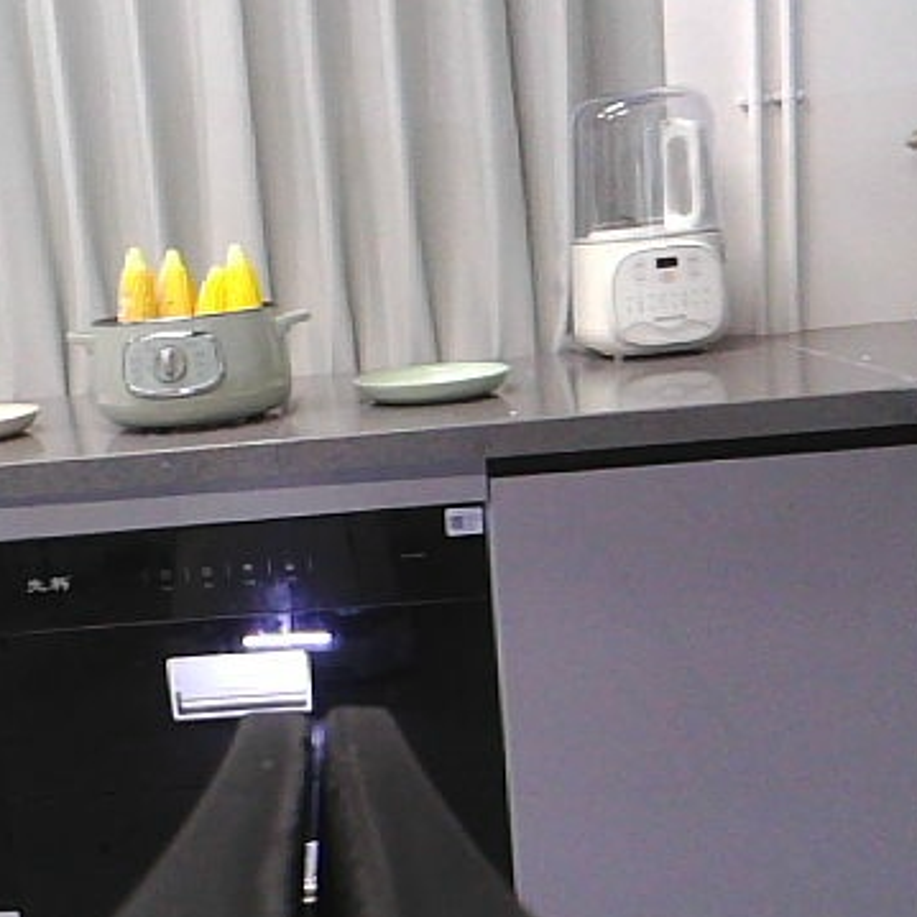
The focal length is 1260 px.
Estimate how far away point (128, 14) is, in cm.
185.5
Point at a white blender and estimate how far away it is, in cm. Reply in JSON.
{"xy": [644, 256], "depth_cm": 172.3}
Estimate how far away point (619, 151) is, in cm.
179.6
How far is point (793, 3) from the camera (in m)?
1.829
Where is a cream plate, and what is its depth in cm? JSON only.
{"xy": [458, 379], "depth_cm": 150.8}
